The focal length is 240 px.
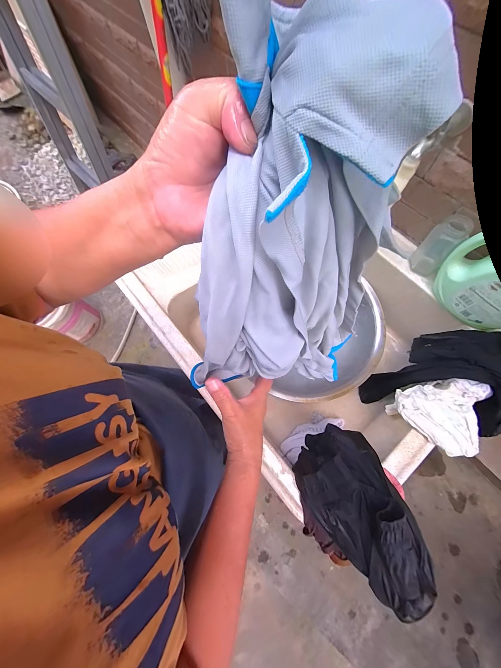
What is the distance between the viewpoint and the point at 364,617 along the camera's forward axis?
859 millimetres

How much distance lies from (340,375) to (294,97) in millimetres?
569

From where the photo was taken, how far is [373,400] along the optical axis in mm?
634

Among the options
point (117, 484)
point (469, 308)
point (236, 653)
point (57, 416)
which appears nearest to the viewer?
point (57, 416)

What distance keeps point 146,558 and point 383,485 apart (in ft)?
1.086

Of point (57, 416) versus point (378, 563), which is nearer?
point (57, 416)

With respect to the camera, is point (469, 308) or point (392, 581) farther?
point (469, 308)

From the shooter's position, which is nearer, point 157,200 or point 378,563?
point 157,200

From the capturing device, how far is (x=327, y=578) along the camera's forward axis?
0.899 meters

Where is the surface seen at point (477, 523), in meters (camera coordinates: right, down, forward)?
(0.854, 0.713, 0.922)

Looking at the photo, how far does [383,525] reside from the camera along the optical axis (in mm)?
313

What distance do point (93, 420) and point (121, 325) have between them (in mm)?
1241

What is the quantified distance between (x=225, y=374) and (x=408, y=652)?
4.085ft

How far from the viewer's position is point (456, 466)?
1004mm

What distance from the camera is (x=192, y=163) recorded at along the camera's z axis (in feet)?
0.504

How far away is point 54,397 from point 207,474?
266mm

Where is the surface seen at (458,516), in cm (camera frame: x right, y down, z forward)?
(80.1, 70.1, 94.0)

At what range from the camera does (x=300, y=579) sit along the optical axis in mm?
901

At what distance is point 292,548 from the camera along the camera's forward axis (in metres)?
0.937

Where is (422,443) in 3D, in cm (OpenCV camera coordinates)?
(30.8, 19.6, 43.7)

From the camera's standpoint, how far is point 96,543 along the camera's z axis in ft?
0.507

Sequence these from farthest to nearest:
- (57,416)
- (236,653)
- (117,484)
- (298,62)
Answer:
(236,653)
(117,484)
(57,416)
(298,62)

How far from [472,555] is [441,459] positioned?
12.31 inches
